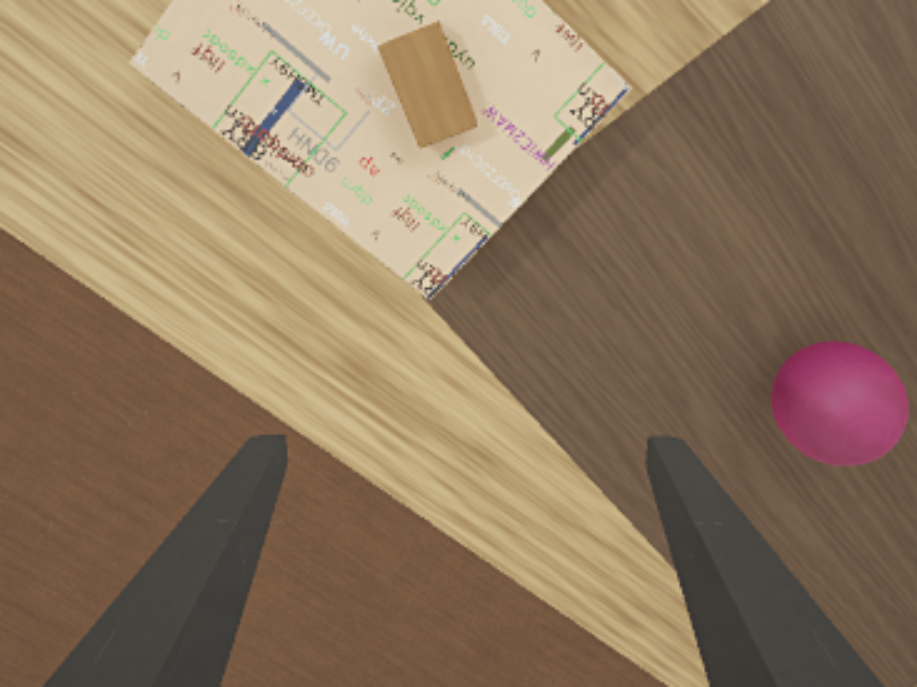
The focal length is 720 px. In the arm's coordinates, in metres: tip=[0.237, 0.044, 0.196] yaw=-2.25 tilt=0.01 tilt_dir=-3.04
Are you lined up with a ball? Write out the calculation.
Ball: at (840, 403)
Where the gripper would land: (463, 122)
Error right in the image ≈ 0.191 m
Error up in the image ≈ -0.140 m
Image right, in the arm's axes = (cos(yaw), sin(yaw)) = (cos(-2.25), sin(-2.25)) = (-0.628, -0.778)
Image up, in the arm's axes = (-sin(yaw), cos(yaw)) = (0.778, -0.628)
Move = error right × image right + error up × image up = 0.191 × (-0.628, -0.778) + (-0.140) × (0.778, -0.628) = (-0.229, -0.061) m
Target = tip + move = (0.237, 0.044) + (-0.229, -0.061) = (0.008, -0.017) m
Distance to move = √((-0.229)² + (-0.061)²) = 0.237 m
Lined up (within 0.02 m)? 0.237 ≥ 0.02, so no
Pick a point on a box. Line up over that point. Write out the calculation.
Box: at (321, 66)
Where the gripper would land: (463, 122)
Error right in the image ≈ -0.063 m
Error up in the image ≈ 0.020 m
Image right, in the arm's axes = (cos(yaw), sin(yaw)) = (cos(-2.25), sin(-2.25)) = (-0.628, -0.778)
Image up, in the arm's axes = (-sin(yaw), cos(yaw)) = (0.778, -0.628)
Move = error right × image right + error up × image up = -0.063 × (-0.628, -0.778) + 0.020 × (0.778, -0.628) = (0.055, 0.036) m
Target = tip + move = (0.237, 0.044) + (0.055, 0.036) = (0.292, 0.080) m
Distance to move = √(0.055² + 0.036²) = 0.066 m
Lined up before the move (within 0.02 m)? 0.066 ≥ 0.02, so no
